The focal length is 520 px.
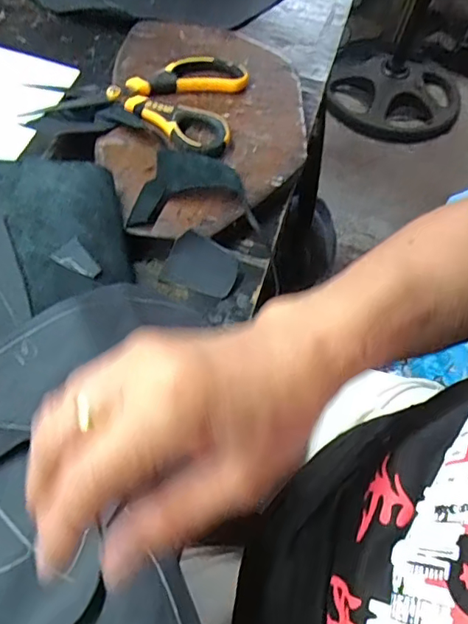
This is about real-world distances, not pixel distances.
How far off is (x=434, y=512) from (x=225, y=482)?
9.9 centimetres

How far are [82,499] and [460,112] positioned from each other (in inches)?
70.31

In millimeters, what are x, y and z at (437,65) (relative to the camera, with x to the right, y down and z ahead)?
(650, -788, 1700)

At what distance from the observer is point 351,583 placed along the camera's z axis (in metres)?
0.253

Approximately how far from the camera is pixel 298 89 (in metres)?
0.501

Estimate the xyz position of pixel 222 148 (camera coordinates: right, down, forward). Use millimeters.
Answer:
(-10, -137, 439)

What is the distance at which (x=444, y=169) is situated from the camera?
1589 mm

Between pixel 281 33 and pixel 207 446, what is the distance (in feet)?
1.743

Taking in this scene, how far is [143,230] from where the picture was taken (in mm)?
387

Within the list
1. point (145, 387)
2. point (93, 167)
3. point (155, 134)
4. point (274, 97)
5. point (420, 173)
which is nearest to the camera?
point (145, 387)

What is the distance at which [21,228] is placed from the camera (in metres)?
0.345

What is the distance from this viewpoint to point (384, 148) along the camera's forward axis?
1587 mm

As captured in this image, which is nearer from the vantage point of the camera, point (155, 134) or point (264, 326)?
point (264, 326)

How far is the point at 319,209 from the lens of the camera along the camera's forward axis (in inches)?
38.05

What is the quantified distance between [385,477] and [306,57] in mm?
447

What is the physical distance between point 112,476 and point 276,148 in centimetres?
34.8

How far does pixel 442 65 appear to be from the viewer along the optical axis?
1722 millimetres

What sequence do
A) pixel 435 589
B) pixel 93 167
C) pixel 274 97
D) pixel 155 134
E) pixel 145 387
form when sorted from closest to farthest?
pixel 145 387 < pixel 435 589 < pixel 93 167 < pixel 155 134 < pixel 274 97

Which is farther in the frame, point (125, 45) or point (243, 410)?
point (125, 45)

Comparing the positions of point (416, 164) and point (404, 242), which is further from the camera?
point (416, 164)

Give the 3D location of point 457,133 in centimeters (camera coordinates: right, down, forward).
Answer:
(67.9, -54.3, 161.5)

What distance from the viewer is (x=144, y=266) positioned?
39.9cm

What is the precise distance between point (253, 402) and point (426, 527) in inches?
4.05
